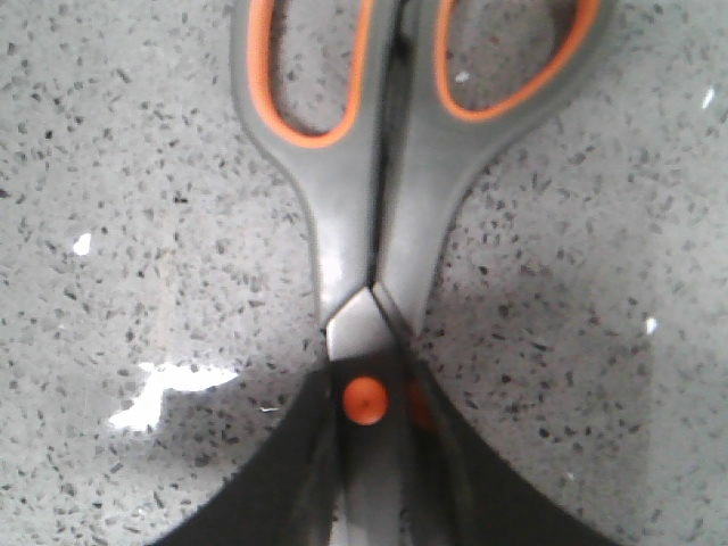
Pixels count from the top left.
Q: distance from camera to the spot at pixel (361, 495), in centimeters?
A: ~11.3cm.
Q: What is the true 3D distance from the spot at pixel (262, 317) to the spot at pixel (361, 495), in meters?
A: ~0.042m.
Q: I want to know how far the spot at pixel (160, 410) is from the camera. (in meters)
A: ~0.125m.
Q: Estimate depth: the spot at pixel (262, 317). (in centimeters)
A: ~12.4cm.
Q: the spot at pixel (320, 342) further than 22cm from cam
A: No.
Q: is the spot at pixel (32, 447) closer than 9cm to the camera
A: No.
